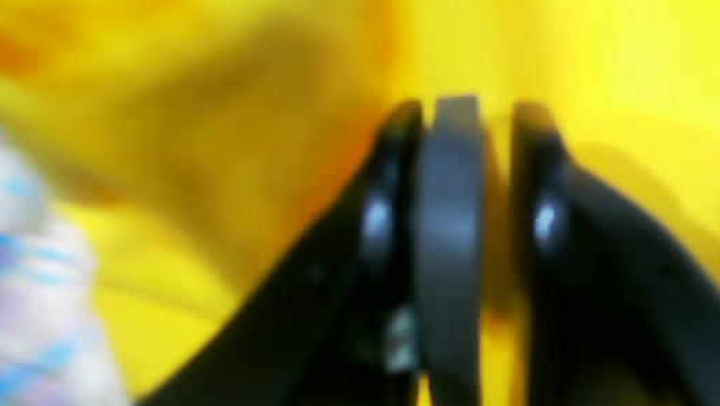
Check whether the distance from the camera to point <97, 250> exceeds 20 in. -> no
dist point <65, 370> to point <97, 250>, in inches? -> roughly 1.4 in
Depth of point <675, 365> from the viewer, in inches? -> roughly 2.5 in
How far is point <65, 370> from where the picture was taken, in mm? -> roughly 236 mm
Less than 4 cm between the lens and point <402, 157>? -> no
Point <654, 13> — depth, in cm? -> roughly 16.7 cm
